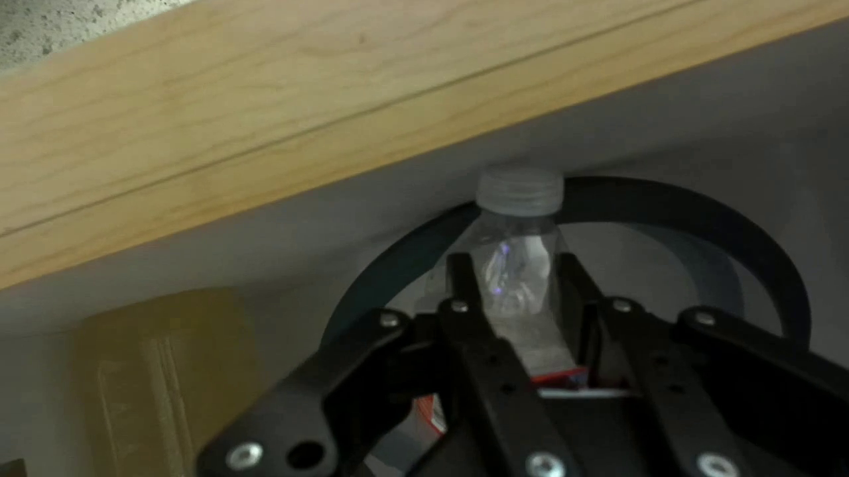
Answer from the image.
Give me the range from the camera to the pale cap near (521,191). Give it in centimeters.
The pale cap near (521,191) has a depth from the camera of 16.6 cm.
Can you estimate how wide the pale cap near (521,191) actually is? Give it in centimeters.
The real-world width of the pale cap near (521,191) is close to 1.8 cm.
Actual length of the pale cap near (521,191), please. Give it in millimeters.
A ruler laid along the pale cap near (521,191) would read about 30 mm.
